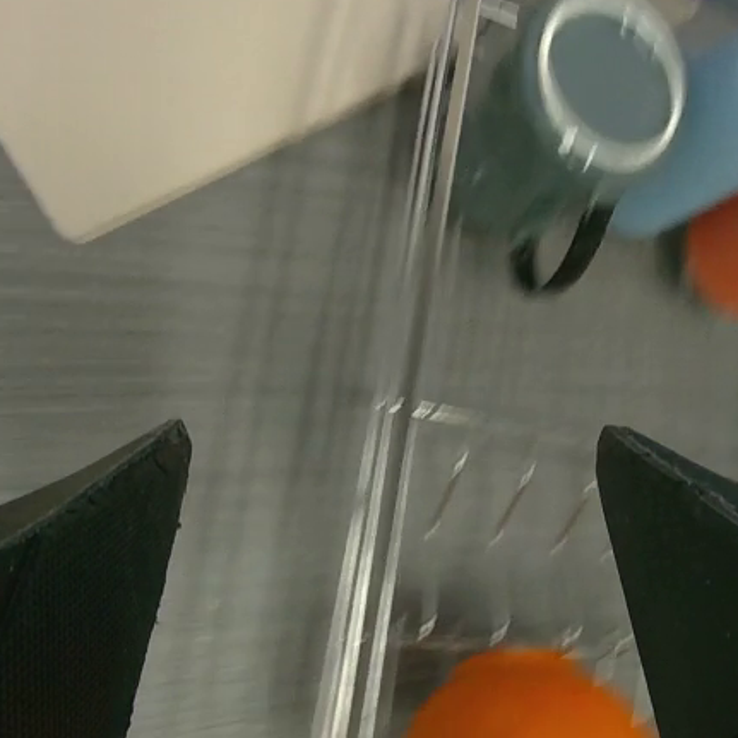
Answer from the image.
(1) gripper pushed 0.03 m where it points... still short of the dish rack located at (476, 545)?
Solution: yes
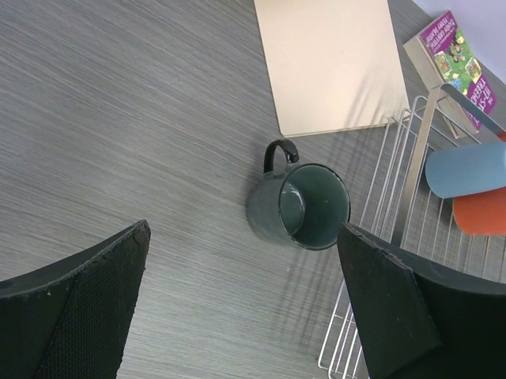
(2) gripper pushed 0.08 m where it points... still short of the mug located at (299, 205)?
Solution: yes
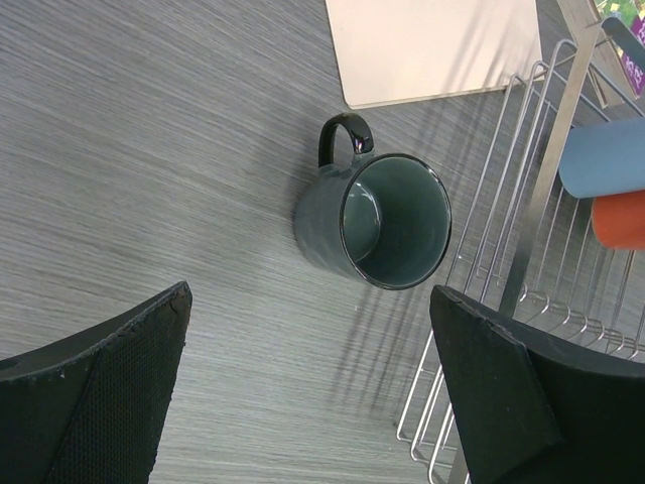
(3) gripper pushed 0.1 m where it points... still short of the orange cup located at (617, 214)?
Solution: yes
